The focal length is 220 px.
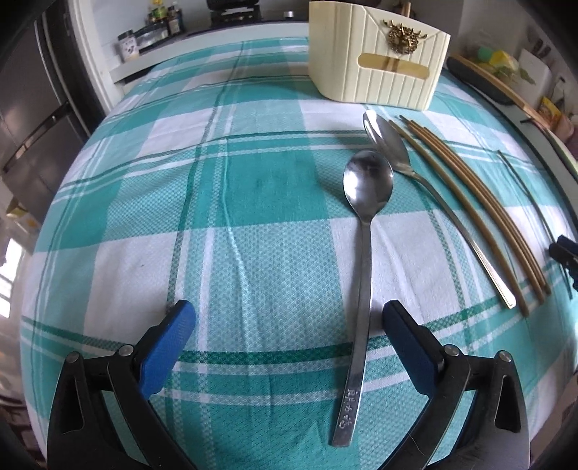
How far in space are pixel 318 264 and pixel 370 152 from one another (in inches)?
3.23

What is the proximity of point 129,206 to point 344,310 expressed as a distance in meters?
0.176

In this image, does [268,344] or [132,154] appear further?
[132,154]

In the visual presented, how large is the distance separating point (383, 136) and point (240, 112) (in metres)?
0.148

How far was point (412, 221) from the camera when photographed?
0.136 meters

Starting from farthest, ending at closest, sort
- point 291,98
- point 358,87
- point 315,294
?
point 291,98 → point 358,87 → point 315,294

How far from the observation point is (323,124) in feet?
0.630

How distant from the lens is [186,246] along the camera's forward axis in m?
0.130

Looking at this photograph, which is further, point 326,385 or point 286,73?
point 286,73

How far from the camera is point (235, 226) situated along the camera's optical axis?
0.448 ft

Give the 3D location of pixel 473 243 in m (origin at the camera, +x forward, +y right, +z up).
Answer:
(0.125, 0.140, -0.003)

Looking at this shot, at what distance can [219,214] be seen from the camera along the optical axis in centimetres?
14.2

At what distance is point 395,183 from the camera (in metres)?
0.153

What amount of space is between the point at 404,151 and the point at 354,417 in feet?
0.623

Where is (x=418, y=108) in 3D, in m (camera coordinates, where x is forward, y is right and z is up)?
(0.218, 0.172, 0.172)

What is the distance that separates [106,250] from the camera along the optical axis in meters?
0.129

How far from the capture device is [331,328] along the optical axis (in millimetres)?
106

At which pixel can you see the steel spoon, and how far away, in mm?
(365, 224), 136 mm
